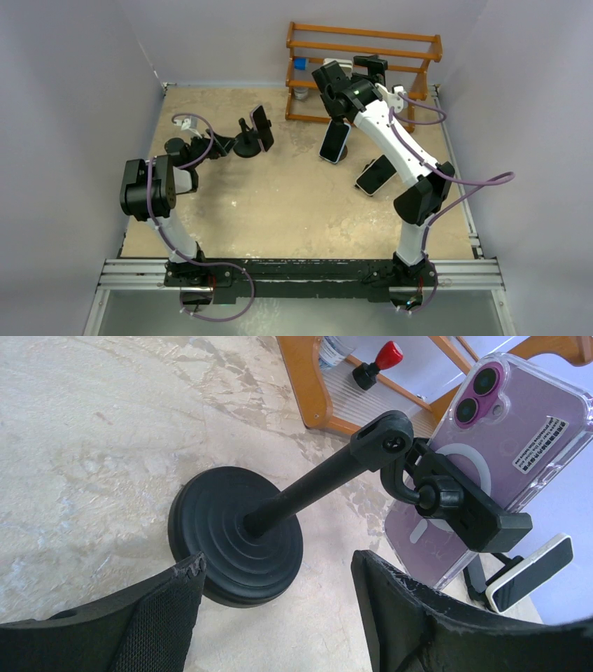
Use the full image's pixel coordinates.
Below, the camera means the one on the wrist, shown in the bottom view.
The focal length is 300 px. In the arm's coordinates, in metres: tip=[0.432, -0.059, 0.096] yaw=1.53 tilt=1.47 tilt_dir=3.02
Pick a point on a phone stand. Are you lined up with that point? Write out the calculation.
Phone stand: at (224, 525)
Spot straight below the gripper: (216, 596)
Offset right in the image ≈ -0.008 m (measured parallel to the ground, though from here the point appears right of the landing spot)
Offset up in the image ≈ 0.047 m
Image right, in the arm's axes = (cos(yaw), sin(yaw)) = (cos(1.53), sin(1.53)) = (0.041, 0.999)
Image up, in the arm's axes = (-sin(yaw), cos(yaw)) = (-0.999, 0.041)
Move = offset right * image right + offset up * image up = -0.008 * (0.041, 0.999) + 0.047 * (-0.999, 0.041) = (-0.047, -0.006) m
Target = tip + move = (0.432, -0.059) + (-0.047, -0.006) = (0.385, -0.065) m
Length of the move = sqrt((-0.047)^2 + (-0.006)^2) = 0.047 m
Lined up (within 0.02 m)? 0.047 >= 0.02, so no
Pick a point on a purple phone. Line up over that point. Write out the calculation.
Purple phone: at (489, 441)
Spot straight below the gripper: (216, 596)
Offset right in the image ≈ 0.076 m
Offset up in the image ≈ 0.062 m
Image right, in the arm's axes = (cos(yaw), sin(yaw)) = (cos(1.53), sin(1.53)) = (0.041, 0.999)
Image up, in the arm's axes = (-sin(yaw), cos(yaw)) = (-0.999, 0.041)
Move = offset right * image right + offset up * image up = 0.076 * (0.041, 0.999) + 0.062 * (-0.999, 0.041) = (-0.059, 0.078) m
Target = tip + move = (0.432, -0.059) + (-0.059, 0.078) = (0.373, 0.019) m
Length of the move = sqrt((-0.059)^2 + 0.078^2) = 0.098 m
Lined up before the move (within 0.02 m)? 0.098 >= 0.02, so no
